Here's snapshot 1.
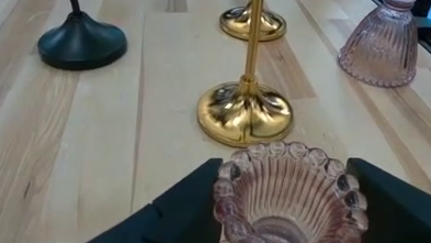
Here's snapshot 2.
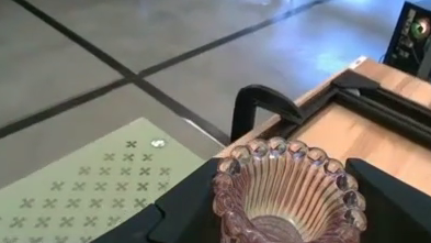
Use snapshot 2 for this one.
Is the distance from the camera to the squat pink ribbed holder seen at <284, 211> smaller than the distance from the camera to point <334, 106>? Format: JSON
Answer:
{"answer": true}
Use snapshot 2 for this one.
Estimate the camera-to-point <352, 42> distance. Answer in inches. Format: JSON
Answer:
{"answer_in": 111.5}
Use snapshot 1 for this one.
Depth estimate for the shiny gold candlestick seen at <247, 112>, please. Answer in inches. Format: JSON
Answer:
{"answer_in": 9.4}
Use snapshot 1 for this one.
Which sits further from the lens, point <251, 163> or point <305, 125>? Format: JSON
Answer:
{"answer": "point <305, 125>"}
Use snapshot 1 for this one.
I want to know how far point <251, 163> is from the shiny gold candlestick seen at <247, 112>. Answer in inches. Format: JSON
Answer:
{"answer_in": 5.6}
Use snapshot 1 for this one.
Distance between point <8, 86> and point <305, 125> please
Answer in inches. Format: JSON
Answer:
{"answer_in": 8.6}
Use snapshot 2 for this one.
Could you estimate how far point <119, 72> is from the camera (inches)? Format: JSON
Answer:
{"answer_in": 93.2}
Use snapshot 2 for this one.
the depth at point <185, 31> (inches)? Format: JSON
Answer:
{"answer_in": 114.8}
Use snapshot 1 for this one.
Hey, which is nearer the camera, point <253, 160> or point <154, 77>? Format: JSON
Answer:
{"answer": "point <253, 160>"}
